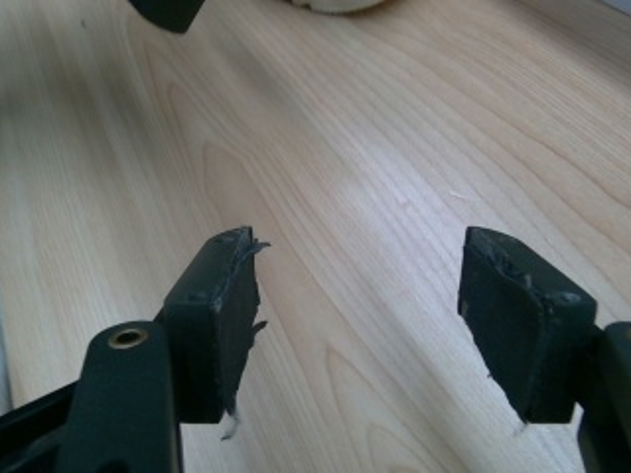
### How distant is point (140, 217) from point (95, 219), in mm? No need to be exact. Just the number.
26

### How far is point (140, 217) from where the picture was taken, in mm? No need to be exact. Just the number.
215

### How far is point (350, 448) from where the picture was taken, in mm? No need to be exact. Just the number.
147

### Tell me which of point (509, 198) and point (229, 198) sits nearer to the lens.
point (509, 198)

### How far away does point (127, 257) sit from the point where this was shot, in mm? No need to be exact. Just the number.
205

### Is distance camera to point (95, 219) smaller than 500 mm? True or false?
true

